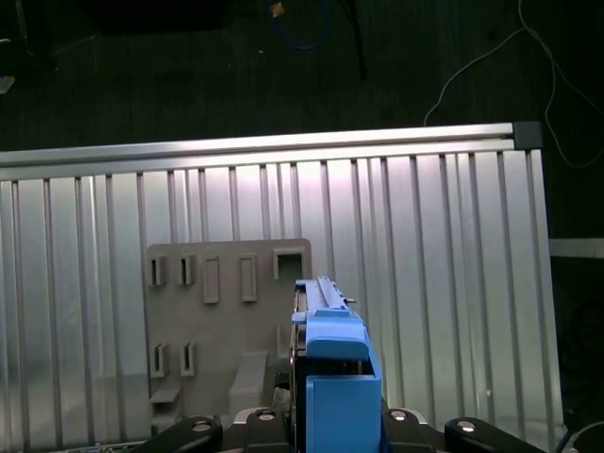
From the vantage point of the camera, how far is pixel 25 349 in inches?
18.31

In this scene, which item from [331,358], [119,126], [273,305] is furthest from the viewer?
[119,126]

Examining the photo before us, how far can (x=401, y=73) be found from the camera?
1.30 metres

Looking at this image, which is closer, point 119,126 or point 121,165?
point 121,165

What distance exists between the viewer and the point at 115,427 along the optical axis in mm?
467

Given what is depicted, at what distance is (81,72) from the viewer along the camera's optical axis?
1.26 meters

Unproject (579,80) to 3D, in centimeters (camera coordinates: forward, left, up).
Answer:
(133.6, -100.4, 54.4)

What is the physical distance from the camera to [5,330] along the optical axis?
1.524 feet

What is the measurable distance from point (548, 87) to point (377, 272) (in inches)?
50.75

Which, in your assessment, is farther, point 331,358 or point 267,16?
point 267,16

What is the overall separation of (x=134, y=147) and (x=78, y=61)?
1068mm

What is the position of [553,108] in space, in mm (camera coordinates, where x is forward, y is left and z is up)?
(1326, -902, 442)

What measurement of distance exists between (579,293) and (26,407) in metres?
1.55

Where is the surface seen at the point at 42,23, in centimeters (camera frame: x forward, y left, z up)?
(126.3, 88.7, 71.1)

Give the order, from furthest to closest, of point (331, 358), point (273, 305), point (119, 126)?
point (119, 126), point (273, 305), point (331, 358)

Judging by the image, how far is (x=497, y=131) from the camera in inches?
19.48

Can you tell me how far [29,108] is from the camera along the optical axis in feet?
4.11

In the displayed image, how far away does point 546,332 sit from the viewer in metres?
0.49

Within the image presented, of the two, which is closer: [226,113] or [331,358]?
[331,358]

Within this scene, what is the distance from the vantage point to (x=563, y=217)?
1.31 meters

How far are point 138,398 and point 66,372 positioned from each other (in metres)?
0.10

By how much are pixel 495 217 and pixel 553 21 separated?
1305 millimetres

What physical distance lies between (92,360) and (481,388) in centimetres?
50.5
